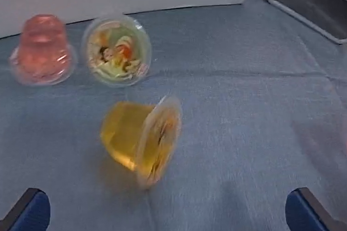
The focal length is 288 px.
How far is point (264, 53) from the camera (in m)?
0.263
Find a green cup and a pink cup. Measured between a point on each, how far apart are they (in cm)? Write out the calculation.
Green cup: at (118, 52), depth ≈ 17.4 cm
Pink cup: at (41, 51), depth ≈ 16.2 cm
Gap across the image ≈ 4.7 cm
Depth gap = 17.4 - 16.2 = 1.2 cm
Straight-line distance = √(gap across the image² + depth gap²) = √(4.7² + 1.2²) = 4.9 cm
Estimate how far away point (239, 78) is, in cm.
22.9
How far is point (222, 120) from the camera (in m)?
0.196
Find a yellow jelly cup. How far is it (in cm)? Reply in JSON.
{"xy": [139, 141], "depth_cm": 13.5}
